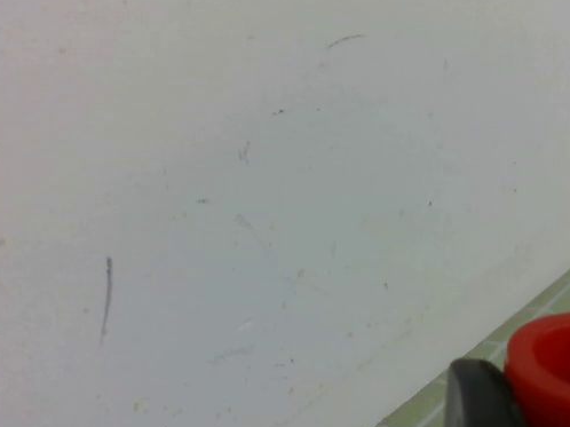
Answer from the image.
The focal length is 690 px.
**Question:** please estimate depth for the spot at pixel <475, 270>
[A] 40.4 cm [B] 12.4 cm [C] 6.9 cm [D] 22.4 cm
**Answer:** A

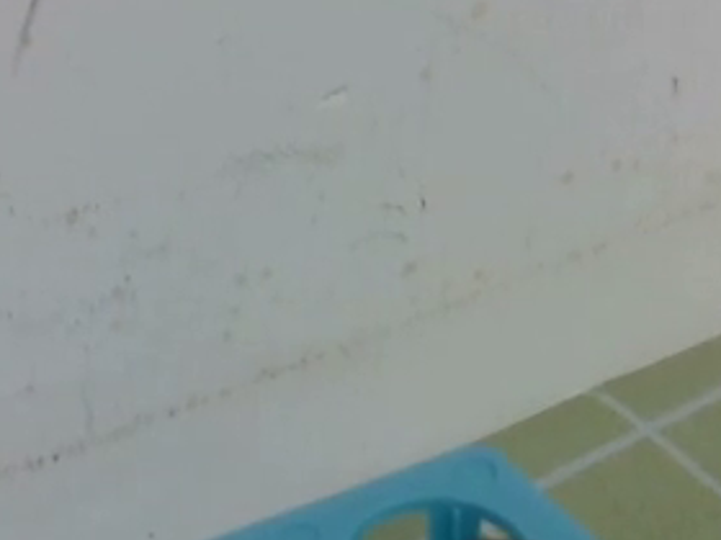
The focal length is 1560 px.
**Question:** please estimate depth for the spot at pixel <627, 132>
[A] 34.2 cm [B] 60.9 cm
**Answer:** A

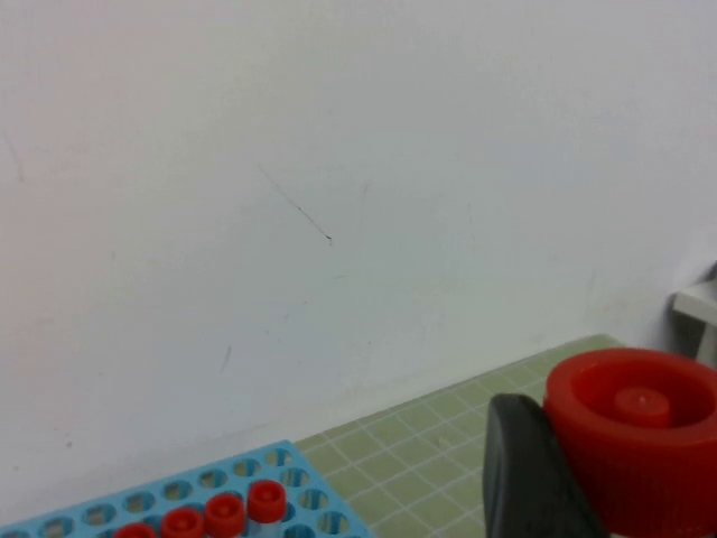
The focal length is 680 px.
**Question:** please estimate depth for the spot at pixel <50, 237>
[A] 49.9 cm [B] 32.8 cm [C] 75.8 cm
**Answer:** A

